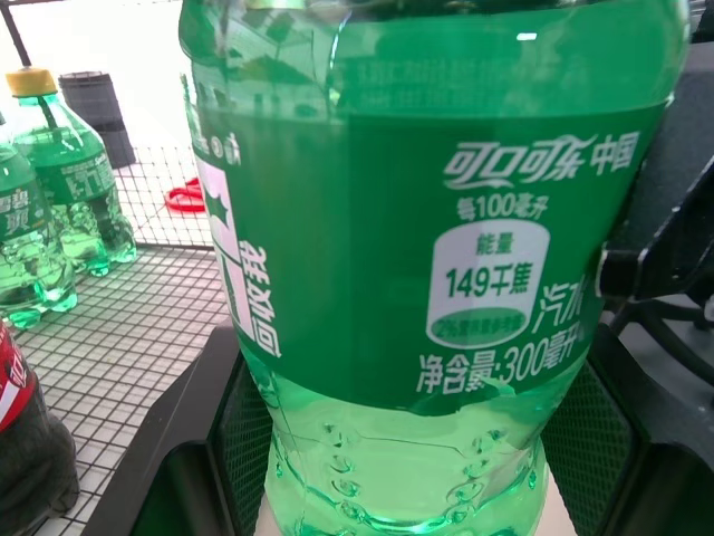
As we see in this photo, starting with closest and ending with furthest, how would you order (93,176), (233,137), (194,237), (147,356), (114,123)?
(233,137) → (147,356) → (93,176) → (194,237) → (114,123)

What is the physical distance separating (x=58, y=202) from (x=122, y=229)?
0.193 feet

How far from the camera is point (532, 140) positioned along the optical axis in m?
0.044

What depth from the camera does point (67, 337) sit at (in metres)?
0.313

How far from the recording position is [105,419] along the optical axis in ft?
0.824

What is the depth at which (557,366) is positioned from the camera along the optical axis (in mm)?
59

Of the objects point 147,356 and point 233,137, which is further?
point 147,356

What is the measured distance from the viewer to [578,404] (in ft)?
0.230

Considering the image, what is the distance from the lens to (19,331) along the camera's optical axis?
0.313m

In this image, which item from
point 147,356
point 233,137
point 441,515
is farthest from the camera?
point 147,356

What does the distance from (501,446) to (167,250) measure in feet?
1.328

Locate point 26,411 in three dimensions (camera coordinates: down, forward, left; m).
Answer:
(0.057, 0.178, 0.135)

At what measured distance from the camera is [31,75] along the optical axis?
31.1 cm

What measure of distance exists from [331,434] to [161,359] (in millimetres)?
263

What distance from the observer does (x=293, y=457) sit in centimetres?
7.2

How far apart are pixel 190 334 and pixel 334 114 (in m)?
0.296

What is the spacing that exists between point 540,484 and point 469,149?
0.224ft

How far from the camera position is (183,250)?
0.413m

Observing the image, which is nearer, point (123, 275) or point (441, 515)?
point (441, 515)

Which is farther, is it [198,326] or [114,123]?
[114,123]

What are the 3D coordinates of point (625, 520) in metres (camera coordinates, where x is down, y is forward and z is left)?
(0.036, 0.062, -0.038)

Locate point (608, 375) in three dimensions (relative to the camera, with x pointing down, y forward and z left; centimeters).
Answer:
(1.6, 6.5, -3.8)
